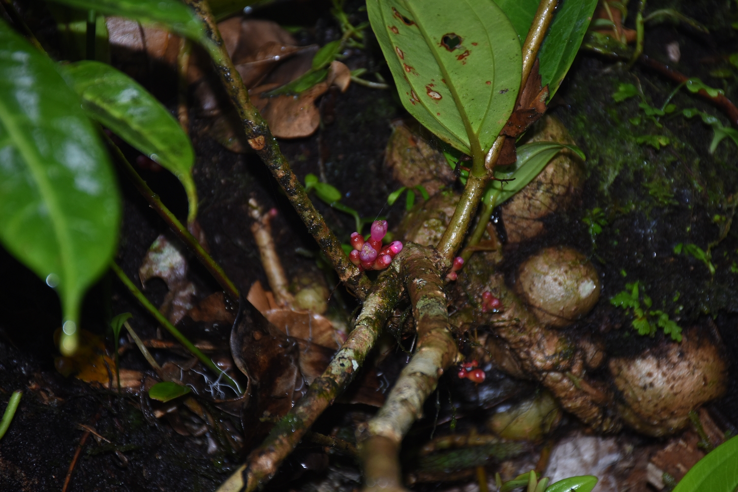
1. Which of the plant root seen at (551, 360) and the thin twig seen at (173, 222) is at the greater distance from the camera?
The plant root.
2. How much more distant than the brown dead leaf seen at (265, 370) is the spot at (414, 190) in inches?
1.6 inches.
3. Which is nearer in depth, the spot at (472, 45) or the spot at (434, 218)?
The spot at (472, 45).
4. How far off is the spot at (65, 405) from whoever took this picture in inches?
8.9 inches.
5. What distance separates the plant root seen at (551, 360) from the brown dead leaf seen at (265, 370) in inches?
5.1 inches.
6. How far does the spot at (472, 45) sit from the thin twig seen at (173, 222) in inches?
5.0 inches.
